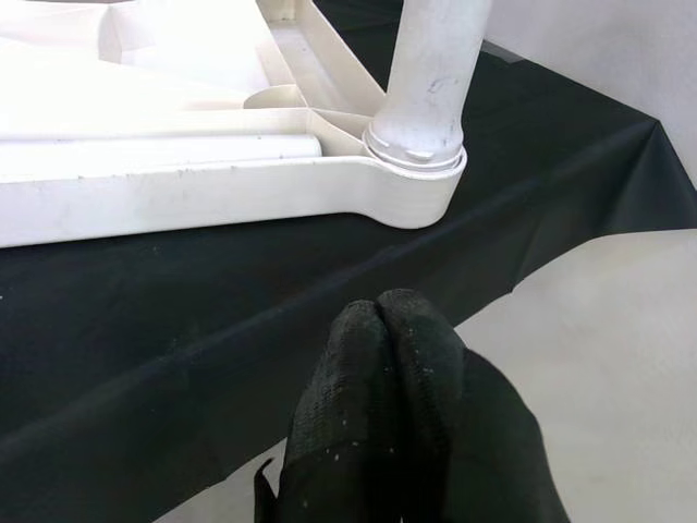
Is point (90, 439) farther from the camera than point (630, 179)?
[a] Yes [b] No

[b] No

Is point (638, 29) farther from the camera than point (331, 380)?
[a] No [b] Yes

[b] Yes

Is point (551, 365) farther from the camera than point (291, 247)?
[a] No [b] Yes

[b] Yes

